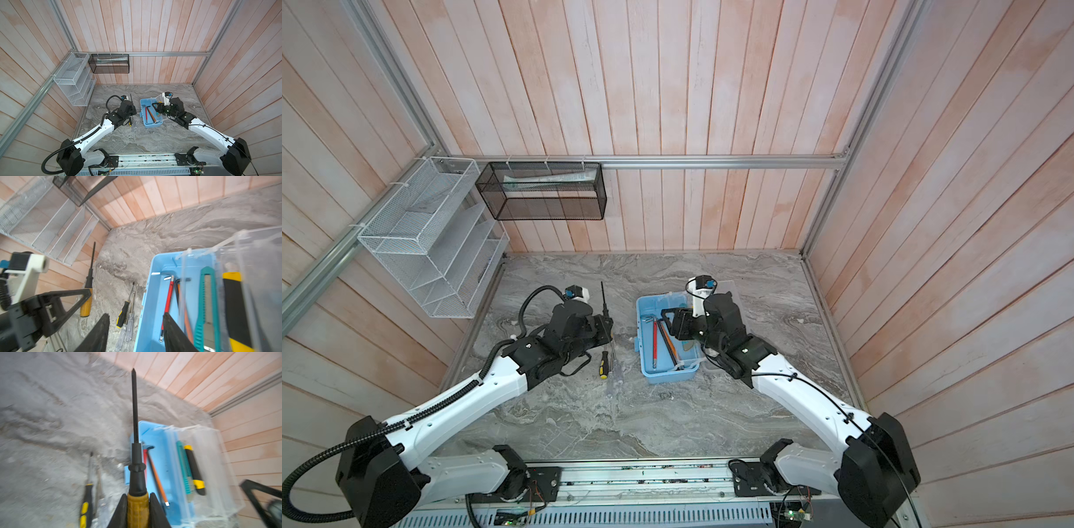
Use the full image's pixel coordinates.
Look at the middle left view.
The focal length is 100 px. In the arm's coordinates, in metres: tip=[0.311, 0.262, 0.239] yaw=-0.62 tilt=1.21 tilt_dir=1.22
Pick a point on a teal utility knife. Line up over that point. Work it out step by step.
Teal utility knife: at (205, 305)
Going straight down, the gripper lands at: (185, 332)
Error right in the image ≈ 0.062 m
Error up in the image ≈ 0.032 m
Image right, in the arm's axes = (cos(yaw), sin(yaw)) = (cos(-0.62), sin(-0.62)) = (0.814, -0.581)
Image up, in the arm's axes = (-sin(yaw), cos(yaw)) = (0.581, 0.814)
Move = error right × image right + error up × image up = 0.062 × (0.814, -0.581) + 0.032 × (0.581, 0.814) = (0.069, -0.010) m
New position = tip + move = (0.311, 0.262) + (0.069, -0.010) = (0.380, 0.252) m
Length of the move = √(0.069² + (-0.010)²) = 0.070 m
Lined up before moving (within 0.02 m)? 0.070 ≥ 0.02, so no
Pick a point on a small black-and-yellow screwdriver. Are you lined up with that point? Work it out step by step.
Small black-and-yellow screwdriver: at (123, 314)
Going straight down, the gripper lands at: (185, 332)
Error right in the image ≈ -0.184 m
Error up in the image ≈ 0.057 m
Image right, in the arm's axes = (cos(yaw), sin(yaw)) = (cos(-0.62), sin(-0.62)) = (0.814, -0.581)
Image up, in the arm's axes = (-sin(yaw), cos(yaw)) = (0.581, 0.814)
Move = error right × image right + error up × image up = -0.184 × (0.814, -0.581) + 0.057 × (0.581, 0.814) = (-0.117, 0.153) m
New position = tip + move = (0.311, 0.262) + (-0.117, 0.153) = (0.194, 0.415) m
Length of the move = √((-0.117)² + 0.153²) = 0.193 m
Lined up (within 0.02 m)? 0.193 ≥ 0.02, so no
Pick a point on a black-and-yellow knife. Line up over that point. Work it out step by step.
Black-and-yellow knife: at (233, 313)
Going straight down, the gripper lands at: (185, 332)
Error right in the image ≈ 0.093 m
Error up in the image ≈ 0.015 m
Image right, in the arm's axes = (cos(yaw), sin(yaw)) = (cos(-0.62), sin(-0.62)) = (0.814, -0.581)
Image up, in the arm's axes = (-sin(yaw), cos(yaw)) = (0.581, 0.814)
Move = error right × image right + error up × image up = 0.093 × (0.814, -0.581) + 0.015 × (0.581, 0.814) = (0.084, -0.042) m
New position = tip + move = (0.311, 0.262) + (0.084, -0.042) = (0.395, 0.220) m
Length of the move = √(0.084² + (-0.042)²) = 0.094 m
Lined up before moving (within 0.02 m)? 0.094 ≥ 0.02, so no
